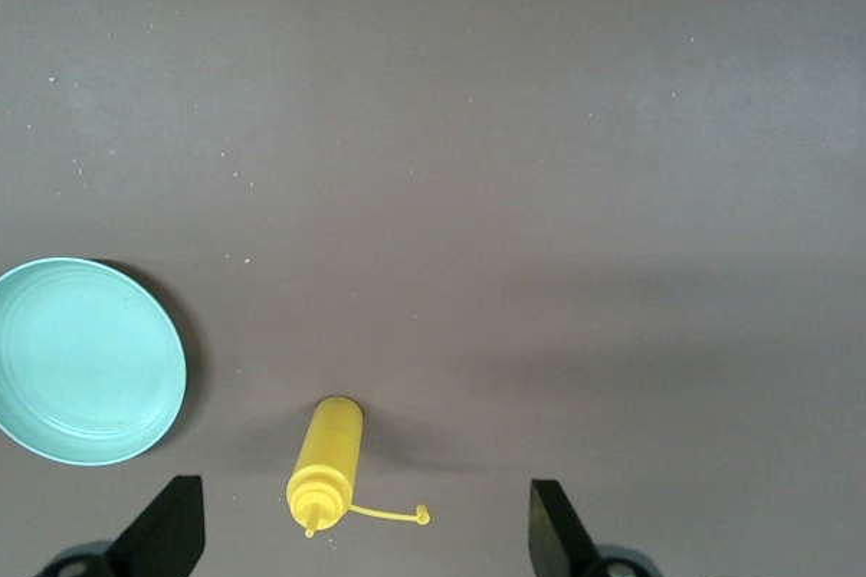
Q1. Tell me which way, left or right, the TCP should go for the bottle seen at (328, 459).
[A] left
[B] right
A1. A

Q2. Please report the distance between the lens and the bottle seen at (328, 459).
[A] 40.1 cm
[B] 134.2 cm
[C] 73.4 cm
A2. A

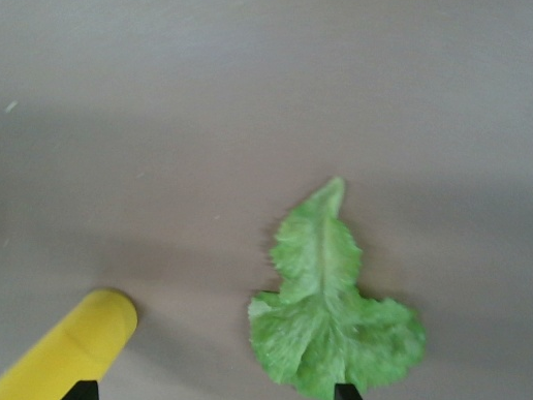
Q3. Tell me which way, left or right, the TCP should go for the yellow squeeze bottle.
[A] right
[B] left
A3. B

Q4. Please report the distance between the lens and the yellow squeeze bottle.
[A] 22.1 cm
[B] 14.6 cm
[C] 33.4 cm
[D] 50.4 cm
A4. A

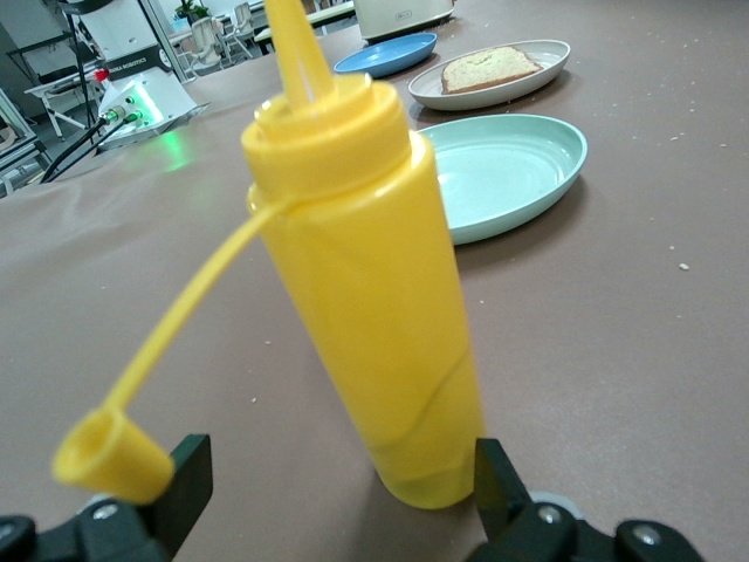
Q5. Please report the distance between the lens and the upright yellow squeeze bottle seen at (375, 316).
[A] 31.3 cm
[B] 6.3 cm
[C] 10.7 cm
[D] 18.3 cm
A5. C

